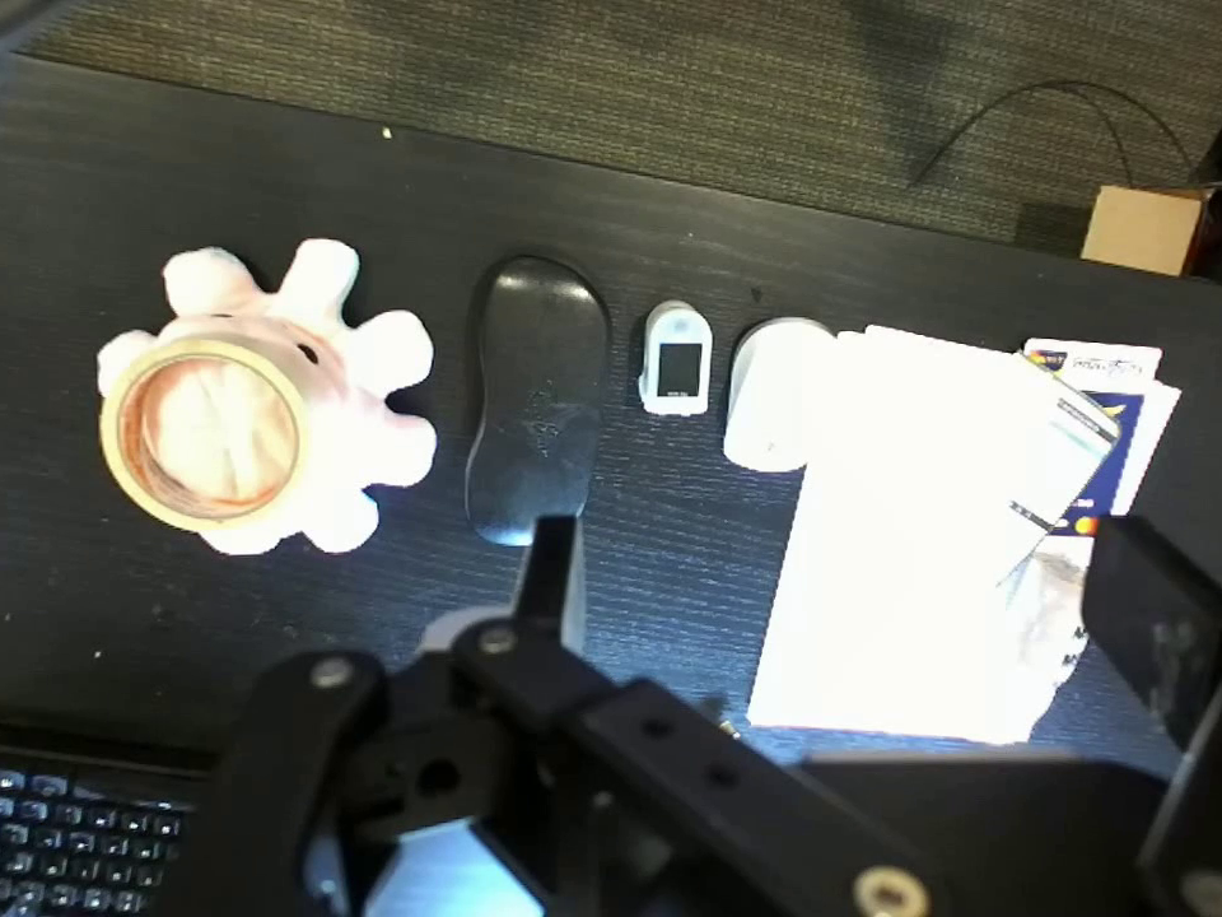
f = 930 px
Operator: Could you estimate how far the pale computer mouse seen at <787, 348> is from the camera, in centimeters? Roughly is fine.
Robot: About 54 centimeters
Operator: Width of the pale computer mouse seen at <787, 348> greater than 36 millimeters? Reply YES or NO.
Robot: YES
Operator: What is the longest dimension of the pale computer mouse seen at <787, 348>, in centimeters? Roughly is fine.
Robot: About 10 centimeters
